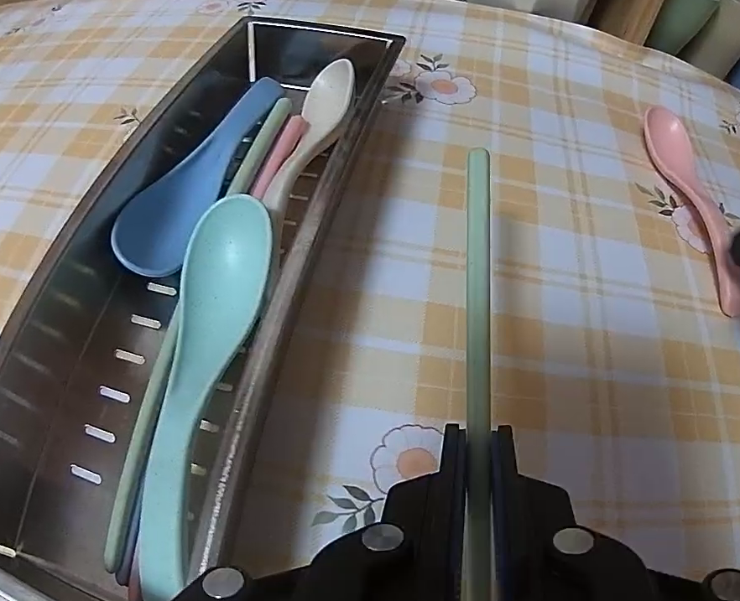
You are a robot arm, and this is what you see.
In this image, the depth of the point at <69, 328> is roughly 17 centimeters.
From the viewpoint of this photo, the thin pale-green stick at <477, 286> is 14 centimeters away.
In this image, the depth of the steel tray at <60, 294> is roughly 16 centimeters.
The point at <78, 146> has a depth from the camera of 25 centimeters.
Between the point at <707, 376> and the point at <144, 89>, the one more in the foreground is the point at <707, 376>.
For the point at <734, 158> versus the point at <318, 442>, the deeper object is the point at <734, 158>.
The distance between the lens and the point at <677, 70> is 34 centimeters.
